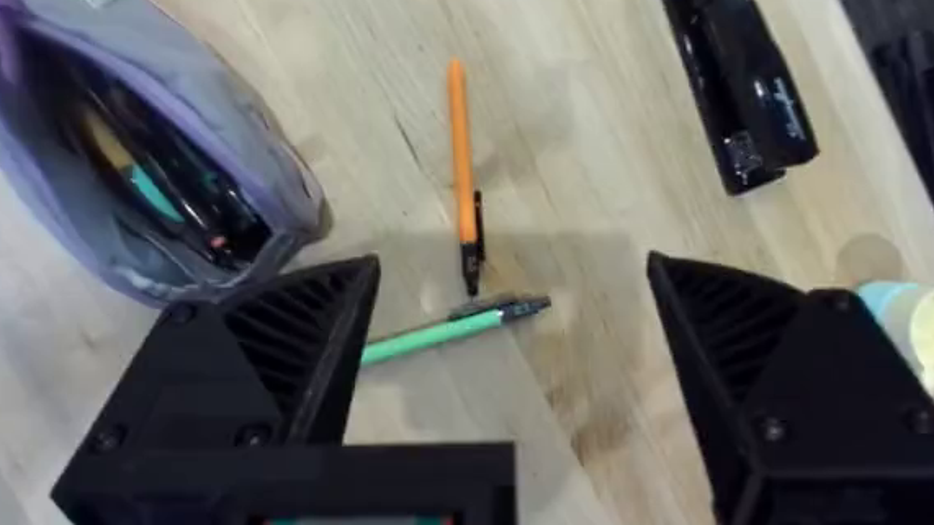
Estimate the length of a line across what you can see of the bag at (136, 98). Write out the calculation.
True size ≈ 10.4 cm
Edge pixels: (30, 205), (195, 40)
Size in pixels = √((195 − 30)² + (205 − 40)²) = 233 px
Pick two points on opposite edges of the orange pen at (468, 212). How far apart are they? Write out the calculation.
True size ≈ 14.5 cm
Edge pixels: (459, 62), (474, 297)
Size in pixels = √((474 − 459)² + (297 − 62)²) = 235 px
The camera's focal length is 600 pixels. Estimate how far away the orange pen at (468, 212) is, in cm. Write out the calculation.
Depth = focal length × true size ÷ size in pixels = 600 × 14.5 ÷ 235 = 37.0 cm
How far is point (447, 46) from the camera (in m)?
0.37
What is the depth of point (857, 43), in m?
0.43
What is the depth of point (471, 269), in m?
0.36
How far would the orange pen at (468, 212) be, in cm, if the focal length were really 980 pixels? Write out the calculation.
Depth = focal length × true size ÷ size in pixels = 980 × 14.5 ÷ 235 = 60.5 cm
